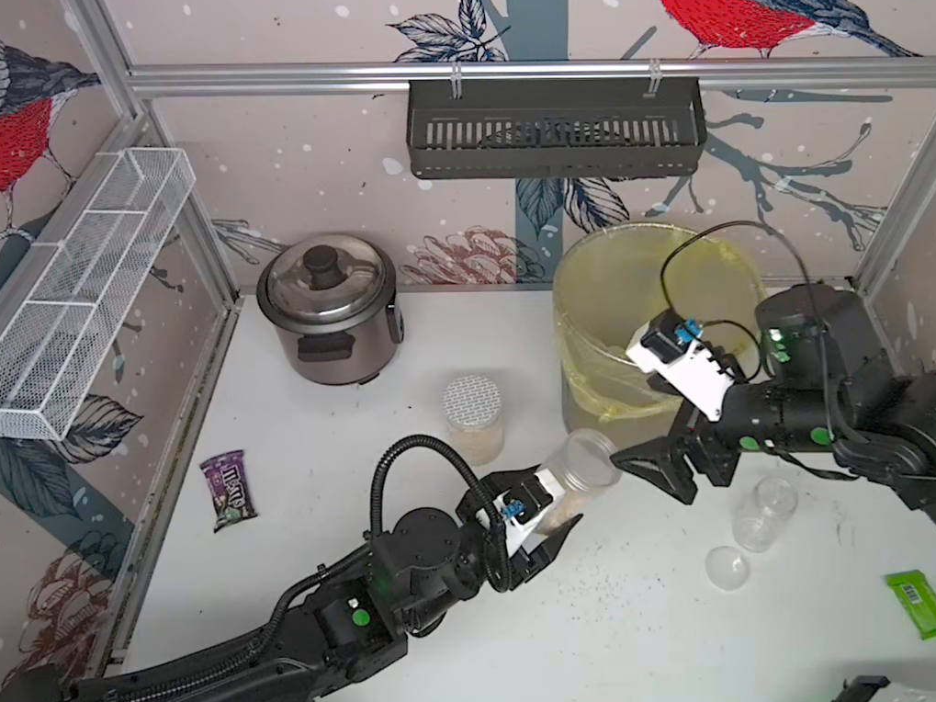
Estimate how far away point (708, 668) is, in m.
0.840
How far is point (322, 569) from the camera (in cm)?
61.5
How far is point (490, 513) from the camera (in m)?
0.656
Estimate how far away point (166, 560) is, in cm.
92.0
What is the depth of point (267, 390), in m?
1.104
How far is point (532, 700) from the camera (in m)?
0.803
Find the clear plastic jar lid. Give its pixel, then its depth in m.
(724, 567), 0.903 m
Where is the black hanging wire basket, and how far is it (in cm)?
(513, 128), 108.0 cm
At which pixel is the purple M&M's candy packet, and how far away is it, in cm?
(231, 503), 94.7 cm
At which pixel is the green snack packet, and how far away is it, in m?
(931, 618), 0.845 m
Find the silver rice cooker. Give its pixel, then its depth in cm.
(329, 299), 98.7 cm
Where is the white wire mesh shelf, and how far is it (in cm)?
(145, 186), 94.8 cm
